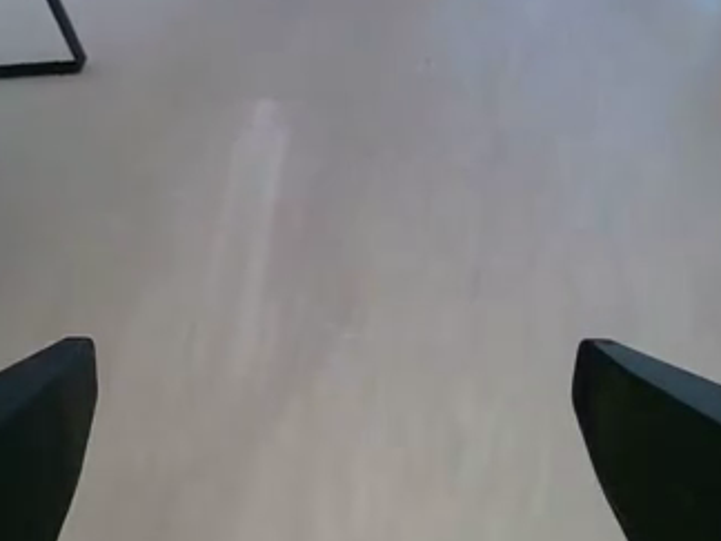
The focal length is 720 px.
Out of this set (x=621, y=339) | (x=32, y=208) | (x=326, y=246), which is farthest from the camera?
(x=32, y=208)

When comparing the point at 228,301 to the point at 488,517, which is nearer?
the point at 488,517

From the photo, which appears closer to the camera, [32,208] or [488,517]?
[488,517]

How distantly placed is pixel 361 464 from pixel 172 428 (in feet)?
0.216

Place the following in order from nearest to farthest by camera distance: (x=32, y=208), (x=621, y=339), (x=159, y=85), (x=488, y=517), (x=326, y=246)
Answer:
(x=488, y=517)
(x=621, y=339)
(x=326, y=246)
(x=32, y=208)
(x=159, y=85)

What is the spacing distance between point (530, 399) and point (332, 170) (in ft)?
0.429

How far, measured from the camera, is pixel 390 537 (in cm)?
21.9

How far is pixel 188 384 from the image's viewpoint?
0.837 ft

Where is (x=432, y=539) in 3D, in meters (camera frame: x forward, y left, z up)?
(0.218, -0.020, -0.079)

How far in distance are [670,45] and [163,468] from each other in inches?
11.46

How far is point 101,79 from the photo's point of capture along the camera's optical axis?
14.90 inches

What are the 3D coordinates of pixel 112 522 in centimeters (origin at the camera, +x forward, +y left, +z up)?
(22.4, 8.0, -8.1)

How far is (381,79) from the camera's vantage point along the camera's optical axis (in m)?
0.356

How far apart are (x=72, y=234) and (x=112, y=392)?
8.8 centimetres

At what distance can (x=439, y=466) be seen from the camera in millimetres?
232

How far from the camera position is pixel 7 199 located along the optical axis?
323mm

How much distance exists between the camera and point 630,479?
0.096 metres

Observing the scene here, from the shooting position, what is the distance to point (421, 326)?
0.869 ft

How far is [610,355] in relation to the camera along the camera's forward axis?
102 millimetres

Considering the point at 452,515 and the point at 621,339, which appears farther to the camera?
the point at 621,339

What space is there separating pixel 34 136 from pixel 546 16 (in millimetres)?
267

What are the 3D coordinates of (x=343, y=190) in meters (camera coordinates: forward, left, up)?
(0.309, 0.008, 0.034)

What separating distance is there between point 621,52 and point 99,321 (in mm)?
265
